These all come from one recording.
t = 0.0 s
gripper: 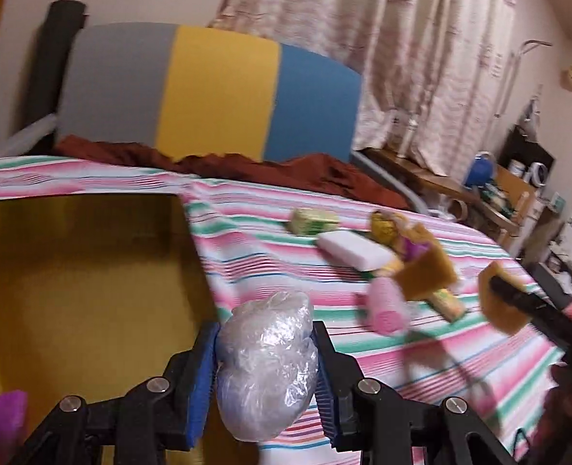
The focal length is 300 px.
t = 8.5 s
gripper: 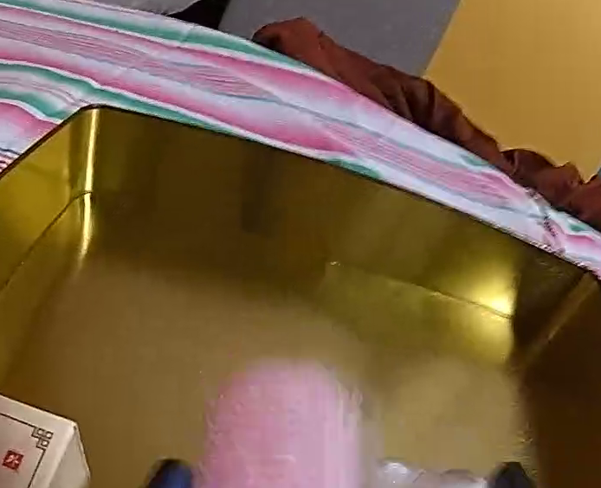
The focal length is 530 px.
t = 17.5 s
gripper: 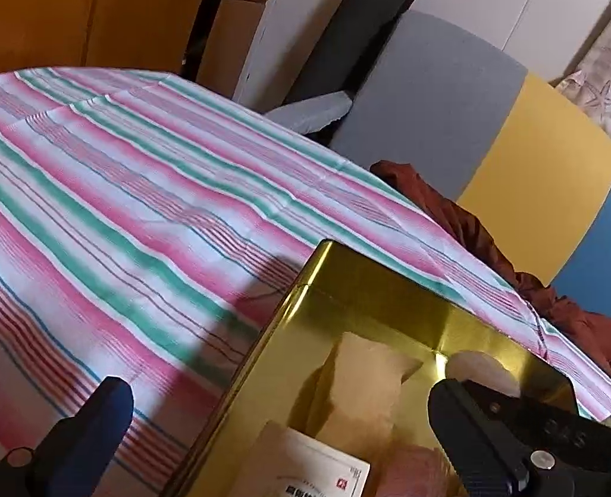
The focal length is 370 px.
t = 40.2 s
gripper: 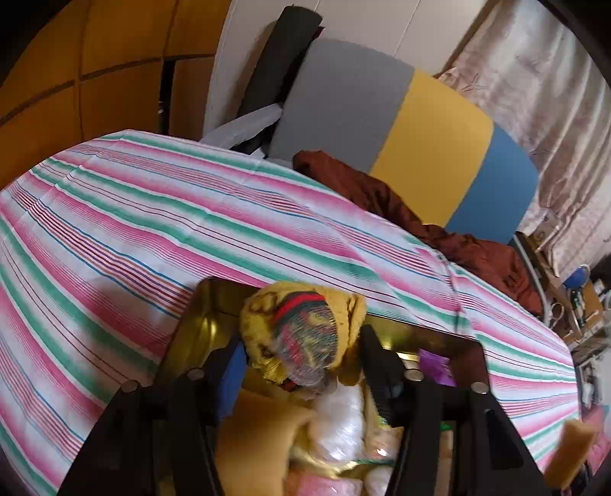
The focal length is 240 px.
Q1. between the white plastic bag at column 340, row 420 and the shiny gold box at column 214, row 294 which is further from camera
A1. Farther: the shiny gold box

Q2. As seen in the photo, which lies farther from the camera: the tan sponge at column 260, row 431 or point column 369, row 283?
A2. Point column 369, row 283 is deeper.

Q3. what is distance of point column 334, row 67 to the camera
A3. About 23.2 inches from the camera.

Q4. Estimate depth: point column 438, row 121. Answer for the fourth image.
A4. Depth: 23.9 inches.

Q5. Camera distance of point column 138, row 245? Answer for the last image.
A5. Somewhere near 8.2 inches.

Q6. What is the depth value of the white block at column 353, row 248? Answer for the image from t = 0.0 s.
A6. Roughly 14.2 inches from the viewpoint.

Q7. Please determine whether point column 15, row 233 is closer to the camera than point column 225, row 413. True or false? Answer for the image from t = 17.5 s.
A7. false

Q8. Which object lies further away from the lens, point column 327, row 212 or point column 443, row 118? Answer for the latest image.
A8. It would be point column 443, row 118.

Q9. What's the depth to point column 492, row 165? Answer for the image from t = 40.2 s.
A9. That's 24.9 inches.

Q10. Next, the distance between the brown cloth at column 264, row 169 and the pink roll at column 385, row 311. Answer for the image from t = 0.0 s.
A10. Around 15.4 inches, point to point.

